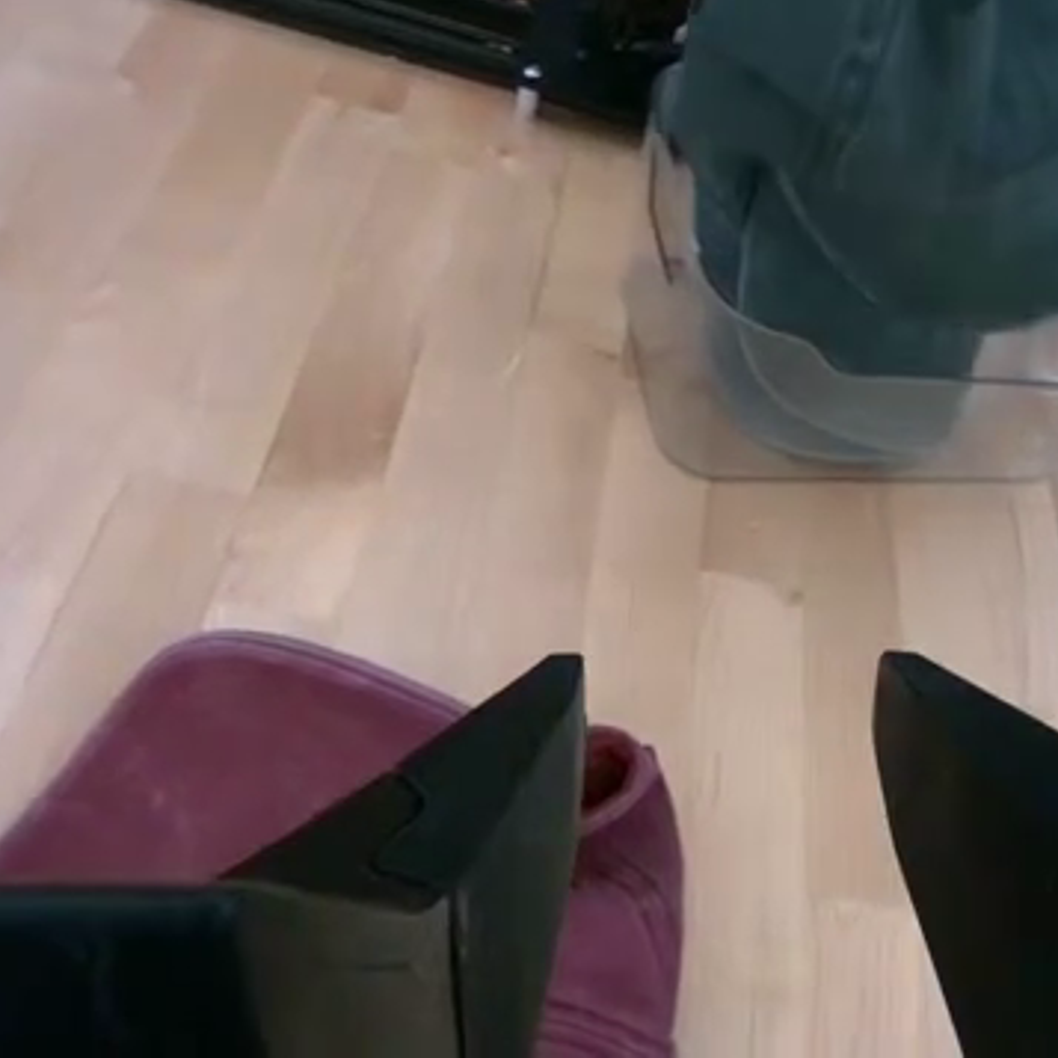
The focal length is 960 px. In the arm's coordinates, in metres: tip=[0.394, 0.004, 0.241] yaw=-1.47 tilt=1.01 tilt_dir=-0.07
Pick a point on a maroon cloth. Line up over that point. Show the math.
Maroon cloth: at (256, 792)
Going straight down, the gripper lands at: (483, 1051)
Offset right in the image ~ -0.084 m
Offset up in the image ~ 0.069 m
Image right, in the arm's axes = (cos(yaw), sin(yaw)) = (cos(-1.47), sin(-1.47)) = (0.101, -0.995)
Image up, in the arm's axes = (-sin(yaw), cos(yaw)) = (0.995, 0.101)
Move = offset right * image right + offset up * image up = -0.084 * (0.101, -0.995) + 0.069 * (0.995, 0.101) = (0.060, 0.091) m
Target = tip + move = (0.394, 0.004) + (0.060, 0.091) = (0.454, 0.095) m
Distance to move = sqrt(0.060**2 + 0.091**2) = 0.109 m
Lined up to begin with (within 0.02 m)? 0.109 >= 0.02, so no
